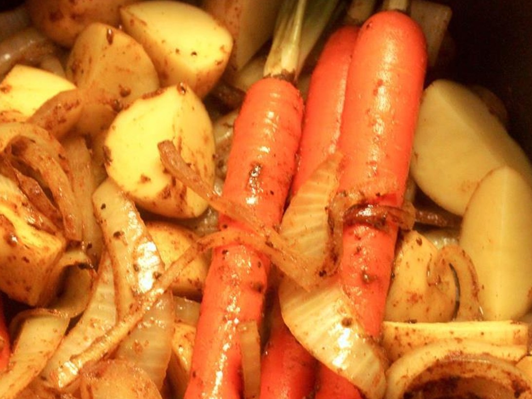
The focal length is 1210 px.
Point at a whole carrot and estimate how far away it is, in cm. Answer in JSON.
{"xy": [315, 149], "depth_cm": 43.9}
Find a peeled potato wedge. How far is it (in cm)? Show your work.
Location: (504, 243)
Edge pixels: (503, 166), (507, 318)
Size in pixels = sqrt((507 - 503)^2 + (318 - 166)^2) = 152 px
Real size: about 5.3 cm
Distance = focal length * real size / size in pixels = 1210 * 5.3 / 152 = 42.2 cm
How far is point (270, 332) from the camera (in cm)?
41.4
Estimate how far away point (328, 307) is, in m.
0.39
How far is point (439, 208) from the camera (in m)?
0.45
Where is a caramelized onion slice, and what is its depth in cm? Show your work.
Location: (136, 279)
Edge pixels: (109, 178), (160, 386)
Size in pixels = sqrt((160 - 109)^2 + (386 - 178)^2) = 214 px
Real size: about 7.1 cm
Distance = focal length * real size / size in pixels = 1210 * 7.1 / 214 = 40.1 cm
